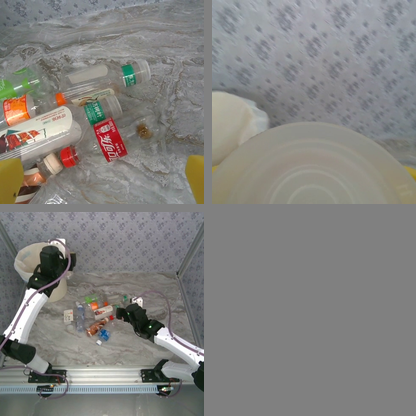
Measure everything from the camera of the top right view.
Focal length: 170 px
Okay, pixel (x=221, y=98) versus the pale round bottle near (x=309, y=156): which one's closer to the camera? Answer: The pale round bottle near (x=309, y=156)
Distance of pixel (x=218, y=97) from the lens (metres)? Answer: 0.344 m
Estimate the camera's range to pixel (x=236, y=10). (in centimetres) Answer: 31.4 cm
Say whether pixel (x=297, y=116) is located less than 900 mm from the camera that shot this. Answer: Yes
